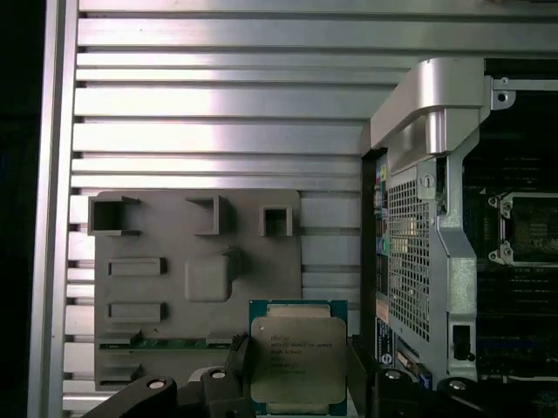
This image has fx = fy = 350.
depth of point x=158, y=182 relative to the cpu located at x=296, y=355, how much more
Roughly 22.2 cm.

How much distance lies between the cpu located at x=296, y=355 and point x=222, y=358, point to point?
About 22.5 cm apart.

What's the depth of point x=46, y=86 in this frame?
The camera is 37.9 cm from point x=46, y=86.

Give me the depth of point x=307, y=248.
Point x=307, y=248 sits about 36.9 cm away.

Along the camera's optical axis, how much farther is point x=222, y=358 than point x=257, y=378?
I'd say 19.7 cm.

